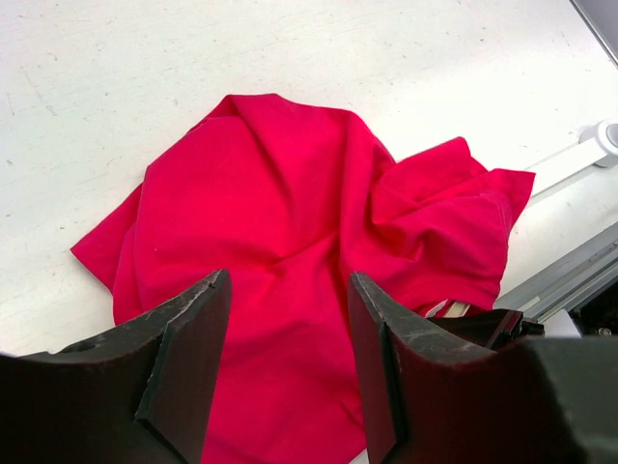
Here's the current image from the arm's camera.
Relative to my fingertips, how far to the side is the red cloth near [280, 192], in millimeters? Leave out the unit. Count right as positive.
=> -17
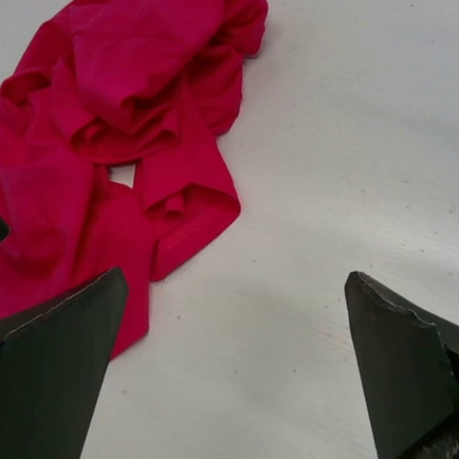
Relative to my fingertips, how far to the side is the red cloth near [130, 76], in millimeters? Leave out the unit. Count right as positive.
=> -96
